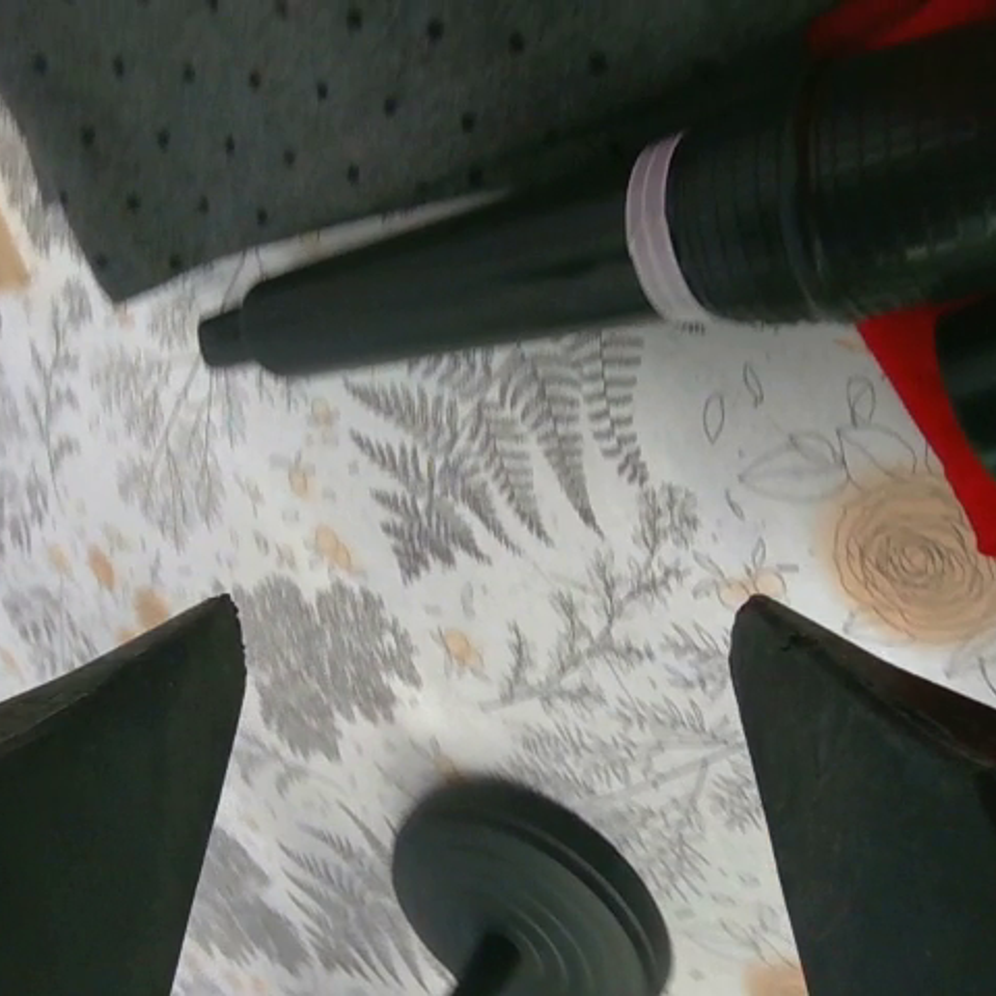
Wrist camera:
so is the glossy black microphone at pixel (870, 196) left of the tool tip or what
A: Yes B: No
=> B
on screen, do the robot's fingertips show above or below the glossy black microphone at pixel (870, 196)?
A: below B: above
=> A
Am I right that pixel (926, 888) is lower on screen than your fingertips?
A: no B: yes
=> B
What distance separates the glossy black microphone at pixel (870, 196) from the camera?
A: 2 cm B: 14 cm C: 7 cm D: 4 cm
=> B
